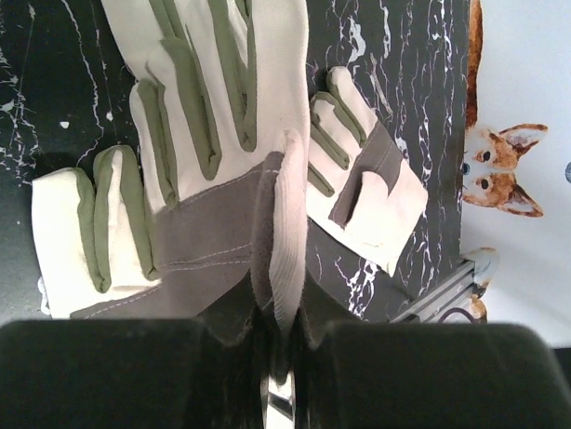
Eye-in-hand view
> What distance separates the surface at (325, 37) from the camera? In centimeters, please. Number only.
34.4
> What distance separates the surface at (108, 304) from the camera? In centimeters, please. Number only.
24.1
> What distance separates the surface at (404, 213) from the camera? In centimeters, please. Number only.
46.7
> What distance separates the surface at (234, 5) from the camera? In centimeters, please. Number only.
26.2
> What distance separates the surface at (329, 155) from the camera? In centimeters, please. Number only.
35.6
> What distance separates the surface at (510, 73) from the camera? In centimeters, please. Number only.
56.0
